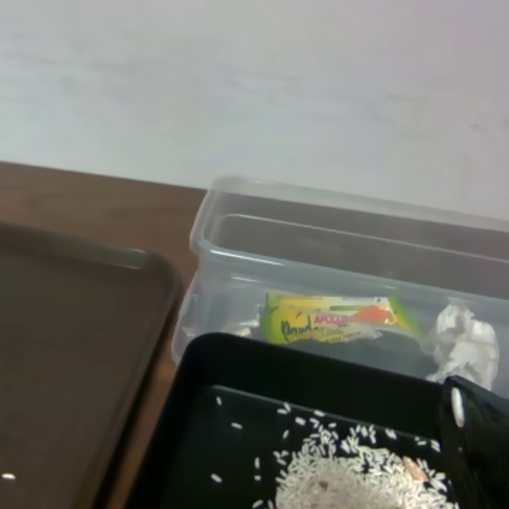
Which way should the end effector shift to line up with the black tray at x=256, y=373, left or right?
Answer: right
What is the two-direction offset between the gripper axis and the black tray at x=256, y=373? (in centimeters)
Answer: right by 3.7 centimetres and down by 13.3 centimetres
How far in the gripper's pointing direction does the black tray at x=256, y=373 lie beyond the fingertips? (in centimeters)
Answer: roughly 17.8 centimetres
